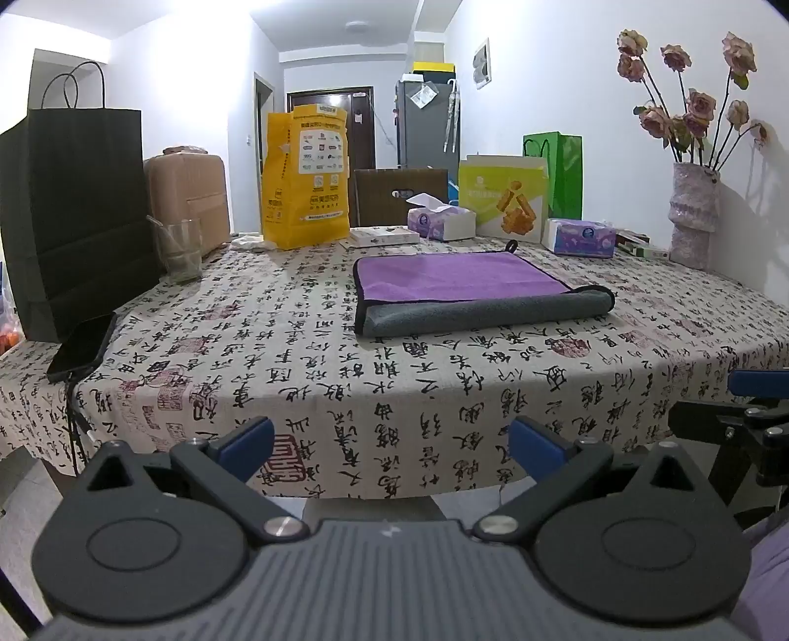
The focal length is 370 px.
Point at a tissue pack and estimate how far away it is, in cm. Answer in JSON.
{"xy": [437, 221], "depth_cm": 74.5}
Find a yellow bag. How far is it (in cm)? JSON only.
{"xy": [305, 172], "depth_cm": 67.2}
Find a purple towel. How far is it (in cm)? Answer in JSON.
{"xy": [491, 274], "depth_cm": 51.3}
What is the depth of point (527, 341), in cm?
32.4
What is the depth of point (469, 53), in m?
2.320
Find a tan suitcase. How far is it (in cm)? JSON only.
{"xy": [185, 183], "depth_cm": 57.8}
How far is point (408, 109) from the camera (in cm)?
290.2
